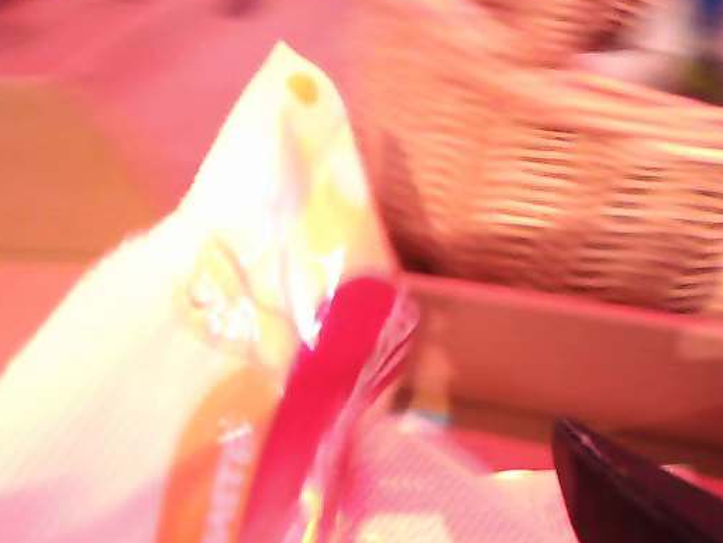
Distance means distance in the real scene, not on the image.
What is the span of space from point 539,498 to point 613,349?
0.058m

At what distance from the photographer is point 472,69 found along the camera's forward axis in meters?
0.188

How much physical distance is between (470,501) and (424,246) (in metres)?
0.091

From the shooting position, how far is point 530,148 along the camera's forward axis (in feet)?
0.612

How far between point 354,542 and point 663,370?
0.113 m

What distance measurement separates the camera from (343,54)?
15.44 inches

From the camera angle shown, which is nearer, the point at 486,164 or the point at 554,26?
the point at 486,164

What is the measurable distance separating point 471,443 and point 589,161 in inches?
4.25

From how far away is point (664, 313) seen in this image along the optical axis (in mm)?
198

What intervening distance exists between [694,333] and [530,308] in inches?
1.86

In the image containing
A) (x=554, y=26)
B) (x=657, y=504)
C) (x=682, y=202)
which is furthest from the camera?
(x=554, y=26)

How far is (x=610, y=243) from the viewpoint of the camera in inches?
7.54

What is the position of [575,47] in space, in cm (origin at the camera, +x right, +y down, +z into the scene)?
(10.3, -10.8, 31.9)

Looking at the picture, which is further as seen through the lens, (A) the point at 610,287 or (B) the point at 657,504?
(A) the point at 610,287

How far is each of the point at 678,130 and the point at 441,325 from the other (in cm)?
8.6

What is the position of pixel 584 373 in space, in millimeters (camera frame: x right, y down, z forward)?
(74, 34, 215)

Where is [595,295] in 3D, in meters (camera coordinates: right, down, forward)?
(0.074, 0.008, 0.205)

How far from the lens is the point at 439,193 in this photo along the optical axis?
219 mm

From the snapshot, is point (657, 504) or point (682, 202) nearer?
point (657, 504)

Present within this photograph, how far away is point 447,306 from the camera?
0.201 metres

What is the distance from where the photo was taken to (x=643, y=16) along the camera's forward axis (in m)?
0.301

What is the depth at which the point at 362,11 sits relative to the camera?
21.4cm

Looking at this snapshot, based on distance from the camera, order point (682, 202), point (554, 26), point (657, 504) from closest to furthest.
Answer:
1. point (657, 504)
2. point (682, 202)
3. point (554, 26)
